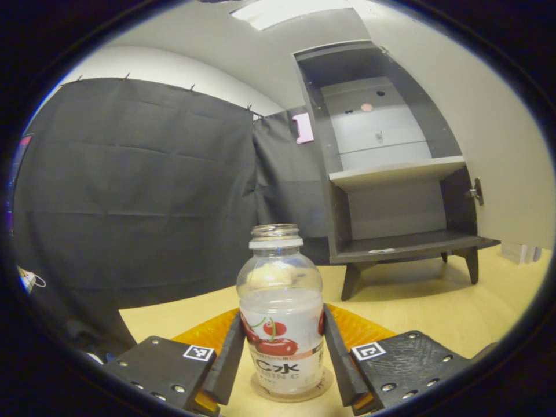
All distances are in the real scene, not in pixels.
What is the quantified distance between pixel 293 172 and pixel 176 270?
986 mm

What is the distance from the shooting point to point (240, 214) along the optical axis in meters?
1.191

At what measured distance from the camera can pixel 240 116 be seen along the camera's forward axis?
4.722 feet

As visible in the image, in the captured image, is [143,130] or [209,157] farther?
[209,157]

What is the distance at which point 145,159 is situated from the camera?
77.9 centimetres

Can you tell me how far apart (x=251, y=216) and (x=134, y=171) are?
0.805 meters

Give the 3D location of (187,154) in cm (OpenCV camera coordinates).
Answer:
(-54.8, -37.8, 99.7)

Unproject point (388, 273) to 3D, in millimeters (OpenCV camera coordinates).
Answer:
(388, 257, 531)

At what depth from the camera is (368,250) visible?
40.4cm

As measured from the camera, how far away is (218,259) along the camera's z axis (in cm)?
100.6

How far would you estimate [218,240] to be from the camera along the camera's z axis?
1.037 m

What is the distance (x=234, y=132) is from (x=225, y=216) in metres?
0.785

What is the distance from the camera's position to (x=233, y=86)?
2.139 meters

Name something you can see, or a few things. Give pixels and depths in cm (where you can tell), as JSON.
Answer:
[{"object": "cherry label", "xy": [281, 319], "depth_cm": 9.6}, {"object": "round translucent coaster", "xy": [291, 393]}]

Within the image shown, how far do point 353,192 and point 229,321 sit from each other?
63.5 centimetres

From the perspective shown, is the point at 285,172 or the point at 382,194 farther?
the point at 285,172

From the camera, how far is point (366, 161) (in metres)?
0.649

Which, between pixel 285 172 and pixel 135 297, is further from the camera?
pixel 285 172
